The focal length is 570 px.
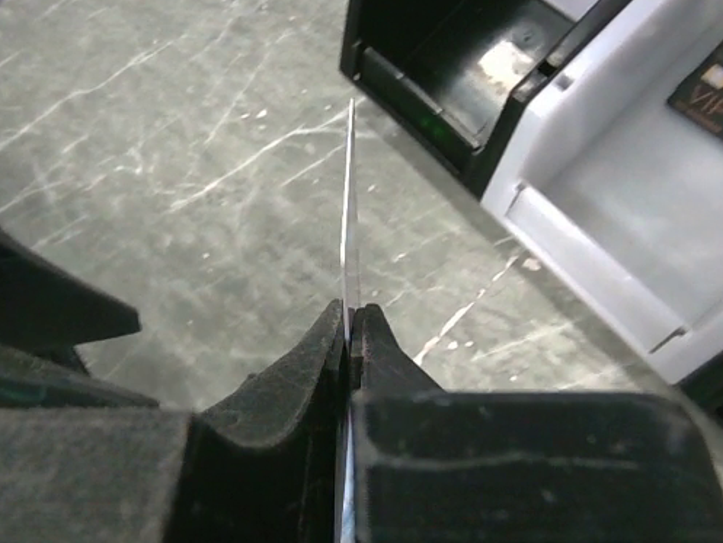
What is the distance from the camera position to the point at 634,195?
0.285 meters

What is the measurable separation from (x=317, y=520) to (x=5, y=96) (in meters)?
0.549

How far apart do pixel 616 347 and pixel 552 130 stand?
11.3 cm

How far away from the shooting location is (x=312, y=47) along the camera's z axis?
37.9 centimetres

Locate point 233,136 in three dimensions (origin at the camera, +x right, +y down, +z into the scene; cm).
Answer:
(-8.8, -9.3, 39.0)

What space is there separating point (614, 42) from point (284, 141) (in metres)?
0.213

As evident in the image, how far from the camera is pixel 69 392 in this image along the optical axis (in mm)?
218

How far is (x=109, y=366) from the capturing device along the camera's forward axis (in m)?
0.395

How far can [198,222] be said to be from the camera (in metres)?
0.389

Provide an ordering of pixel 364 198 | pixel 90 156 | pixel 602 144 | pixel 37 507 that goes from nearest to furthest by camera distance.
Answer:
pixel 37 507, pixel 602 144, pixel 364 198, pixel 90 156

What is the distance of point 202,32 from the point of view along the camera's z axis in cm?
41.8

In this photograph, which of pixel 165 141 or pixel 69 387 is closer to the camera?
pixel 69 387

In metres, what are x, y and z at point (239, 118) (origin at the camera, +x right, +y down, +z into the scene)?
(-0.084, -0.105, 0.391)

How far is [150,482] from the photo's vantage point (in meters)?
0.032

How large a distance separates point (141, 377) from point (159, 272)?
7.0cm

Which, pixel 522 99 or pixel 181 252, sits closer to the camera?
pixel 522 99

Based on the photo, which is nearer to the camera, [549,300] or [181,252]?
[549,300]

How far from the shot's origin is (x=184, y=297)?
38.2cm

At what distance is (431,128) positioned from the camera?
0.966 ft

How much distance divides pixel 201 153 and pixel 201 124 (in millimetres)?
22

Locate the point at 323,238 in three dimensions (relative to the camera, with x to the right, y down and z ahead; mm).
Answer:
(-23, -21, 351)

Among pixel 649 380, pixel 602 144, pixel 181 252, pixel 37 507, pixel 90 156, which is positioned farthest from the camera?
pixel 90 156

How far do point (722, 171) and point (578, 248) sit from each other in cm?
9.1
